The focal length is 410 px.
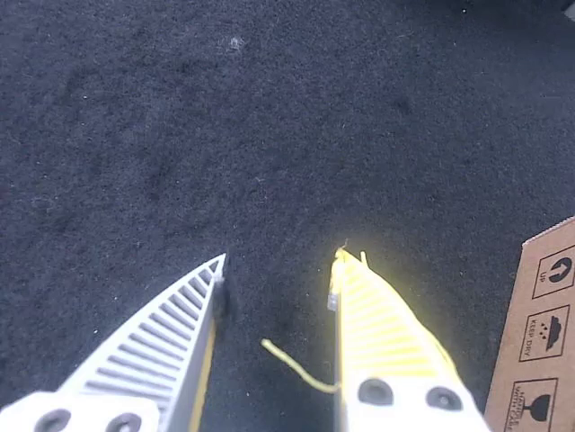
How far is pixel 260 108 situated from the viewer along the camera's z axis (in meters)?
0.210

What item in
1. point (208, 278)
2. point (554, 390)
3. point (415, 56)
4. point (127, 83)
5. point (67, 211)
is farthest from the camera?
point (415, 56)

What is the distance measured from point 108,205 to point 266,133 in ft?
0.267

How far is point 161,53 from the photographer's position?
21.2 cm

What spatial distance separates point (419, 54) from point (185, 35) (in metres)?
0.141

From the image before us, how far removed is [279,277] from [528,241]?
5.10 inches

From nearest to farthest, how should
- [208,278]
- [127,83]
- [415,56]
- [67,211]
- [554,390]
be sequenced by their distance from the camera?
1. [208,278]
2. [554,390]
3. [67,211]
4. [127,83]
5. [415,56]

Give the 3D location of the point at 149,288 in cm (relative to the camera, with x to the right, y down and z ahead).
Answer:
(-5.0, 3.0, 16.1)

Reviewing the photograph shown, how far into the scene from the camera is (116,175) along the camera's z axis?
17.8 cm

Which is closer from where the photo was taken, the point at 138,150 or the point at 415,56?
the point at 138,150

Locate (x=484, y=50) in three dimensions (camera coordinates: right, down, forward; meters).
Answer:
(0.136, -0.105, 0.270)

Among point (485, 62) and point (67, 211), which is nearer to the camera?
point (67, 211)

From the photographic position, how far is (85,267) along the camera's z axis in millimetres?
160

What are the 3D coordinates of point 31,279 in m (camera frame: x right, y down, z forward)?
(-0.092, 0.025, 0.154)

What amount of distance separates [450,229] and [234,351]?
0.392 ft

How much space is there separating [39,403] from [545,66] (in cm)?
33.3

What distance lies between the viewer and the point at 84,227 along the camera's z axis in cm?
16.6

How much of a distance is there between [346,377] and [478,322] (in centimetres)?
12.7

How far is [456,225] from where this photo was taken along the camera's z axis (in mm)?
204

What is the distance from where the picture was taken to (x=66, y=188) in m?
0.171

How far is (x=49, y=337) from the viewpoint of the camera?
0.483 feet

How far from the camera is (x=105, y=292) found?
157mm

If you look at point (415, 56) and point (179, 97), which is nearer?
point (179, 97)
